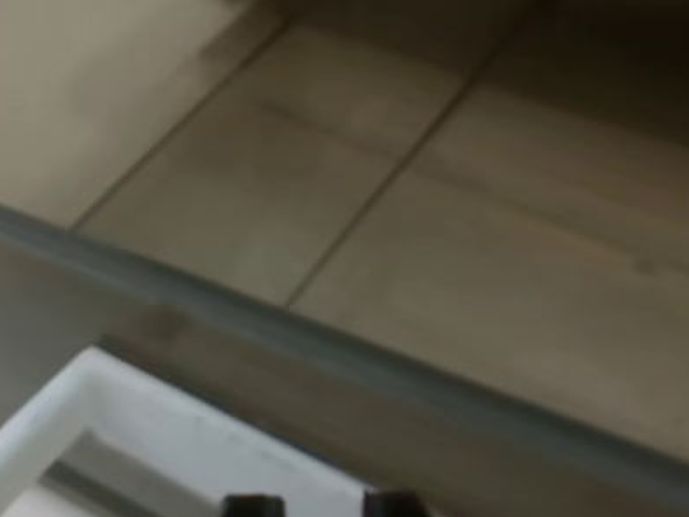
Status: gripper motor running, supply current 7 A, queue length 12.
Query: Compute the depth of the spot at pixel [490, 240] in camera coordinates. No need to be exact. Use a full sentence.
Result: The spot at pixel [490, 240] sits 27 cm from the camera.
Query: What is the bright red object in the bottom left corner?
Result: The object in the bottom left corner is white, not red.
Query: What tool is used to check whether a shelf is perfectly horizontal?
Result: A spirit level
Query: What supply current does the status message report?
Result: The reported supply current is 7 A.
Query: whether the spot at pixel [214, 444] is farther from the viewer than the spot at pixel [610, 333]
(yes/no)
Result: no
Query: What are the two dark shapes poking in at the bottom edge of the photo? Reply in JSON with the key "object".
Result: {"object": "gripper fingertips"}
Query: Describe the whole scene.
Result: The view is tilted and blurry, showing a beige surface with thin dark lines across it and a dim, shadowy area at the top. A grey edge or strip runs diagonally across the picture. Below it is part of a pale object with a raised rim, and two dark tips poke in from the bottom edge.
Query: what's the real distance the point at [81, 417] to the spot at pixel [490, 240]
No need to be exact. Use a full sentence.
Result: The point at [81, 417] and the spot at pixel [490, 240] are 13 cm apart.
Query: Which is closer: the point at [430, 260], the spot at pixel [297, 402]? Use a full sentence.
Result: Of the point at [430, 260] and the spot at pixel [297, 402], the shallower in depth is the spot at pixel [297, 402].
